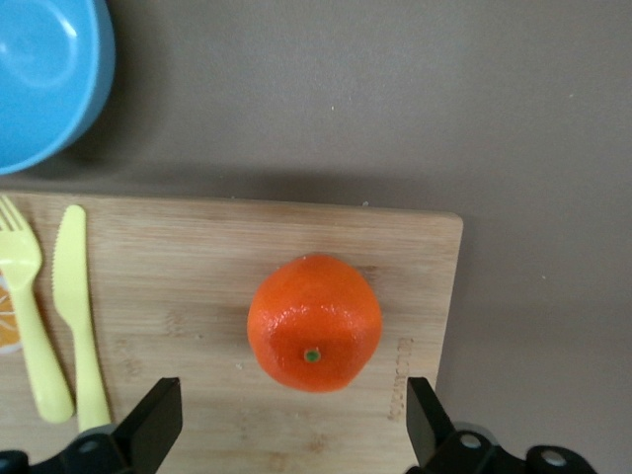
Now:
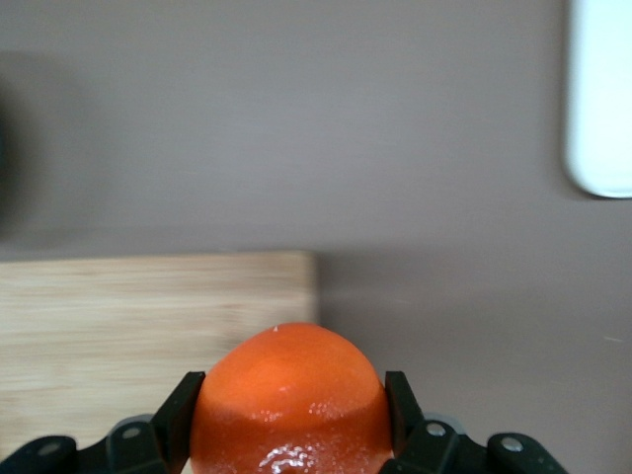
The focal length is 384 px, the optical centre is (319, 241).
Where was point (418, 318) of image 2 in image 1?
[556, 296]
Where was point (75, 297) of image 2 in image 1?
[199, 243]
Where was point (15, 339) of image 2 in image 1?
[132, 281]
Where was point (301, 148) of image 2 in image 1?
[470, 92]
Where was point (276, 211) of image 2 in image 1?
[427, 165]
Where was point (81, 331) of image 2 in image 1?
[203, 280]
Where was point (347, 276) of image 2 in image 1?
[491, 244]
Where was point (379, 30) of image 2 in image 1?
out of view
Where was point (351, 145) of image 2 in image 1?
[527, 94]
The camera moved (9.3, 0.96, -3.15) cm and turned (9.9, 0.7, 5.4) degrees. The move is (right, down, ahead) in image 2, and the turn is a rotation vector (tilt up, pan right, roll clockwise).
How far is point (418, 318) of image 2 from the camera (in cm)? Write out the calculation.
Match in image 1: (556, 296)
Lens distortion: small
With the camera's turn undone = (556, 296) rotated by (-9.9, -0.7, -5.4) degrees = (565, 342)
Shift in x = 565 − 418 = 147 px
Pixels from centre = 565 − 319 = 246 px
Depth = (focal length × move right − pixels from centre × move ahead) ÷ shift = (384 × 9.3 − 246 × (-3.15)) ÷ 147 = (3571.2 − (-774.9)) ÷ 147 = 4346.1 ÷ 147 = 29.6 cm
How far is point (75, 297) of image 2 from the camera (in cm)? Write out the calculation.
Match in image 1: (199, 243)
Lens distortion: small
With the camera's turn undone = (199, 243) rotated by (-9.9, -0.7, -5.4) degrees = (195, 322)
Shift in x = 195 − 75 = 120 px
Pixels from centre = 195 − 319 = -124 px
Depth = (focal length × move right − pixels from centre × move ahead) ÷ shift = (384 × 9.3 − (-124) × (-3.15)) ÷ 120 = (3571.2 − 390.6) ÷ 120 = 3180.6 ÷ 120 = 26.5 cm
